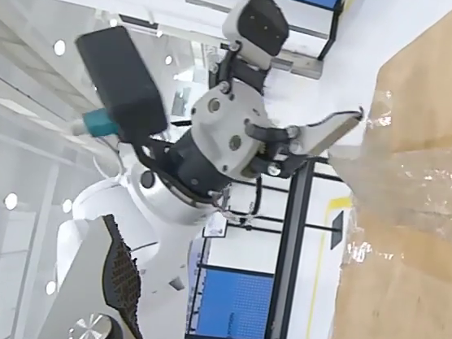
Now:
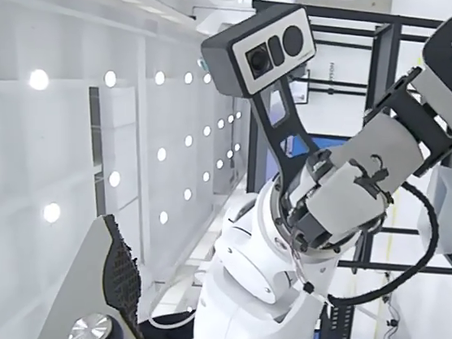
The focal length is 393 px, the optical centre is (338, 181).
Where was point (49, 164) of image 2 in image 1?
out of view
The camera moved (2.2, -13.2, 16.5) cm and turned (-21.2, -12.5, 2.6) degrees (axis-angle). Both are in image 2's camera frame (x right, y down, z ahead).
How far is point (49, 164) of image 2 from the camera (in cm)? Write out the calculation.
In image 1: out of view, so can't triangulate
Depth by eye ≈ 413.7 cm
